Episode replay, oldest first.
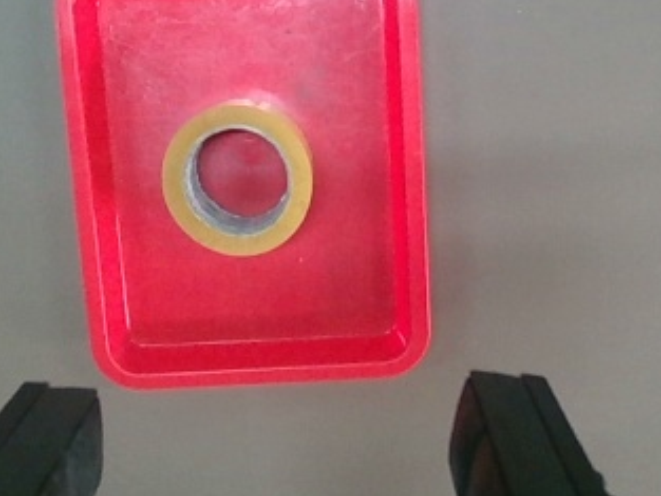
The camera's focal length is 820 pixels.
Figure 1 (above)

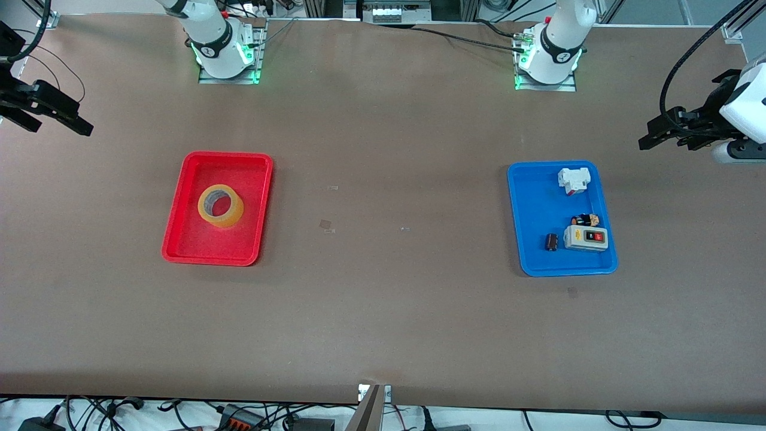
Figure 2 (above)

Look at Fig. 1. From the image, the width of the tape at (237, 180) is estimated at 11cm.
